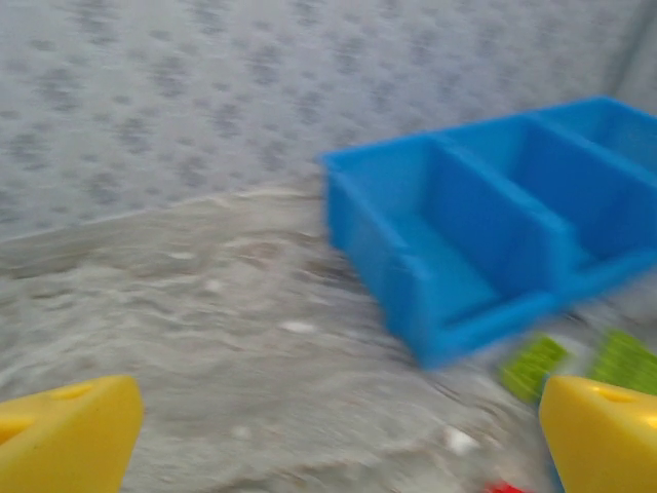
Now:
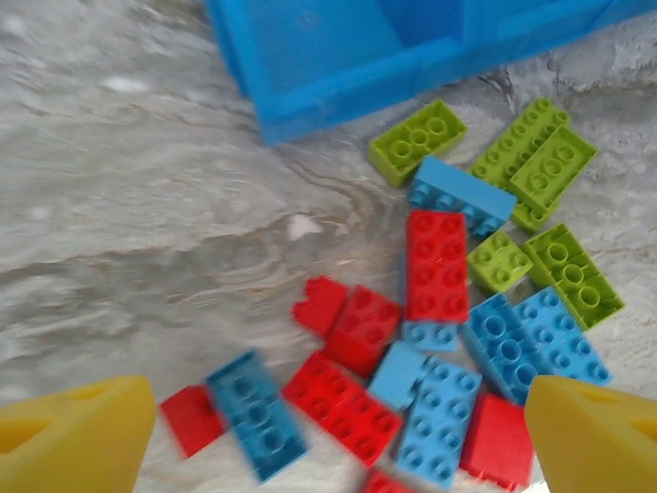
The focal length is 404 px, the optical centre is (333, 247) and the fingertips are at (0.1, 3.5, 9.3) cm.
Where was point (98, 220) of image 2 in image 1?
[290, 438]
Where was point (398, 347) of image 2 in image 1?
out of view
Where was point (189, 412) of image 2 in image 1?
out of view
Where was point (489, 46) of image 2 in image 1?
[573, 297]
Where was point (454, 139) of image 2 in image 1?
[560, 362]
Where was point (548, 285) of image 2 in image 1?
out of view
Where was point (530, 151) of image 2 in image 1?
[617, 366]
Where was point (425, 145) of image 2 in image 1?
[542, 368]
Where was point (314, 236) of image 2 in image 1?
[470, 447]
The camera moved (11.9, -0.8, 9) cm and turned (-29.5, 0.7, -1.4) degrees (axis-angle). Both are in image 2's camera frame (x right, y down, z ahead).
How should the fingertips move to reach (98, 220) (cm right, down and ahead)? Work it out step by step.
In image 1: (290, 438)
Lens distortion: small
With the camera's turn undone = (290, 438) rotated by (29.5, -0.7, 1.4) degrees = (287, 216)
Shift in x = 287 - 98 = 189 px
Pixels from centre = 287 - 333 = -46 px
Depth = (focal length × move right - pixels from centre × move ahead) / shift = (404 × 11.9 - (-46) × 9) / 189 = (4807.6 - (-414)) / 189 = 5221.6 / 189 = 27.6 cm
Right of the camera ≈ -16.3 cm
Down from the camera ≈ -1.9 cm
Offset = (right, down, depth) - fingertips = (-16.3, -1.9, 27.6) - (0.1, 3.5, 9.3) = (-16.4, -5.4, 18.3) cm
If I closed now, would that point be between the fingertips? no
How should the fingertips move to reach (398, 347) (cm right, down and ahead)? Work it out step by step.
In image 1: out of view, so can't triangulate
Depth ≈ 22.3 cm
Right of the camera = (x - centre x) × depth / focal length = (398 - 333) × 22.3 / 404 = 3.6 cm
Down from the camera = (y - centre y) × depth / focal length = (347 - 247) × 22.3 / 404 = 5.5 cm
Offset = (right, down, depth) - fingertips = (3.6, 5.5, 22.3) - (0.1, 3.5, 9.3) = (3.5, 2.0, 13.0) cm
If I closed now, would that point be between the fingertips? no
